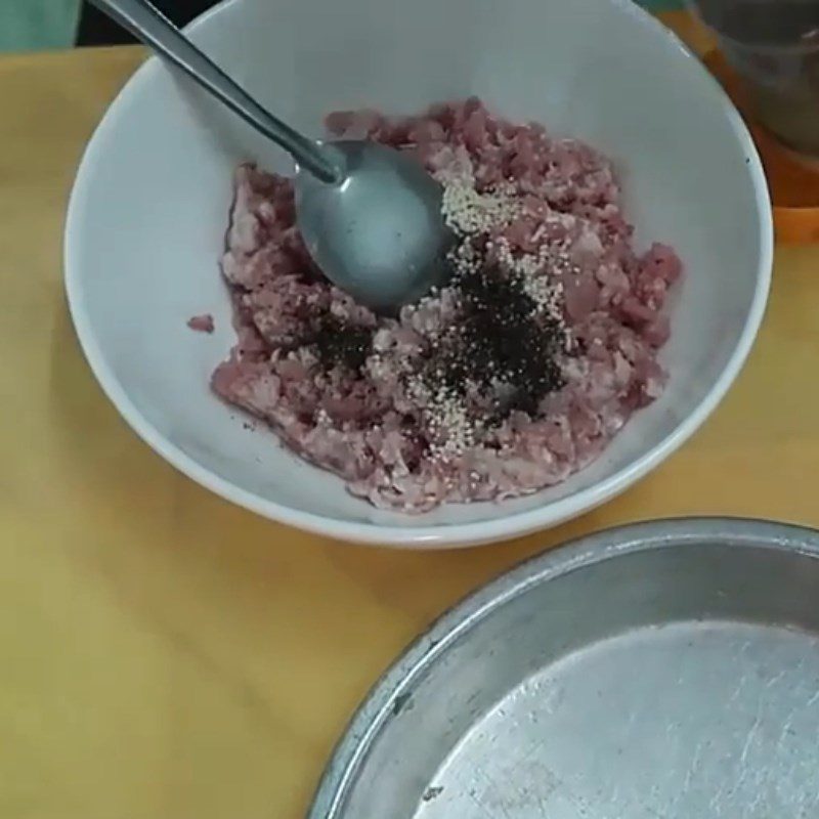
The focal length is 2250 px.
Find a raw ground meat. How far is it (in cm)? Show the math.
Pixel: (380, 349)
Endpoints: (216, 374), (679, 267)
Span in pixels = sqrt((679 - 216)**2 + (374 - 267)**2) = 475 px
Real span ~ 13.8 cm
Distance = focal length * real span / span in pixels = 2250 * 13.8 / 475 = 65.4 cm
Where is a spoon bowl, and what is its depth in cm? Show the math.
Pixel: (376, 226)
Endpoints: (329, 144), (419, 298)
Span in pixels = sqrt((419 - 329)**2 + (298 - 144)**2) = 178 px
Real span ~ 5.2 cm
Distance = focal length * real span / span in pixels = 2250 * 5.2 / 178 = 65.7 cm
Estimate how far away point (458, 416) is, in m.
0.636
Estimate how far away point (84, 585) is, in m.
0.655
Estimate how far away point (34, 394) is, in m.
0.685
